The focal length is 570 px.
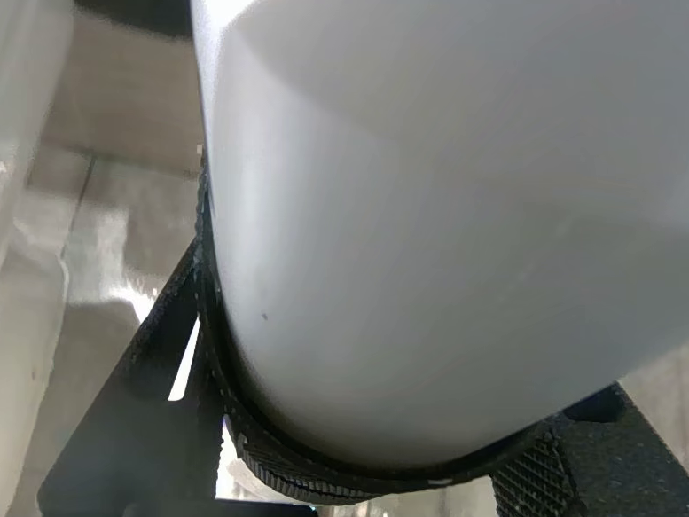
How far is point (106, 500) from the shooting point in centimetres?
6.5

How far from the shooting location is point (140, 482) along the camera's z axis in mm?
67

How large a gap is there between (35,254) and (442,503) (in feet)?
1.80

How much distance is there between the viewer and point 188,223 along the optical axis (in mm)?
735

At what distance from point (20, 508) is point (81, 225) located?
1.069 ft

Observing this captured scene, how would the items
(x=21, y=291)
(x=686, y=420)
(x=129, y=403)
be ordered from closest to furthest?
(x=129, y=403), (x=21, y=291), (x=686, y=420)

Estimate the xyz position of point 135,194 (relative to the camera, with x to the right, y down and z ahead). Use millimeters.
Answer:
(-273, -83, 726)

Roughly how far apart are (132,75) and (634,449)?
2.021ft

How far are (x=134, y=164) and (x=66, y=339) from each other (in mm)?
246

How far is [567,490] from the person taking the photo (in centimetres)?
7.3

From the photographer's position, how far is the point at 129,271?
27.06 inches

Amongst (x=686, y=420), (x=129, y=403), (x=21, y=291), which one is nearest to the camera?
(x=129, y=403)

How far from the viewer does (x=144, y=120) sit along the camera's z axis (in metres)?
0.66

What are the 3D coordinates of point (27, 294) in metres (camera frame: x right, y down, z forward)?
(-0.350, 0.040, 0.601)

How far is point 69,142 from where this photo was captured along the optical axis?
0.70m

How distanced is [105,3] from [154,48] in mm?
158

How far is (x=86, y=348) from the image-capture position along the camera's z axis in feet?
2.08

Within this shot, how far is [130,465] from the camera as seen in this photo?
0.226 feet

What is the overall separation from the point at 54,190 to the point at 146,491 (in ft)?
2.36

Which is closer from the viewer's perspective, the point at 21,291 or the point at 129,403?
the point at 129,403

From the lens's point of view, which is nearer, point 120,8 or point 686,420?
point 120,8

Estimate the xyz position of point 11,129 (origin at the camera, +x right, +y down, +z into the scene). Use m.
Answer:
(-0.165, -0.064, 0.270)
